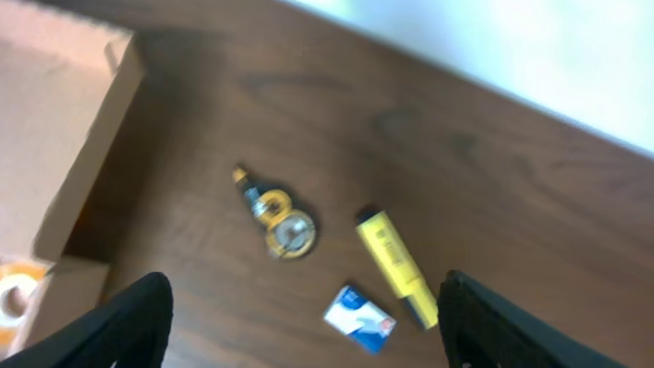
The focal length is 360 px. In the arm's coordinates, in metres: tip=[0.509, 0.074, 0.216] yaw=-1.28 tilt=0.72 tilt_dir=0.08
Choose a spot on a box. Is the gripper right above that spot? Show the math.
Box: at (354, 315)
Going straight down, the gripper lands at: (253, 279)
Gap right in the image ≈ 0.084 m
Gap up in the image ≈ -0.028 m
Image right, in the arm's axes = (cos(yaw), sin(yaw)) = (cos(-1.28), sin(-1.28)) = (0.287, -0.958)
Image up, in the arm's axes = (-sin(yaw), cos(yaw)) = (0.958, 0.287)
Move = gap right × image right + gap up × image up = 0.084 × (0.287, -0.958) + (-0.028) × (0.958, 0.287) = (-0.003, -0.089) m
Target = tip + move = (0.509, 0.074) + (-0.003, -0.089) = (0.506, -0.015) m
Distance to move = √((-0.003)² + (-0.089)²) = 0.089 m
Lined up (within 0.02 m)? 0.089 ≥ 0.02, so no
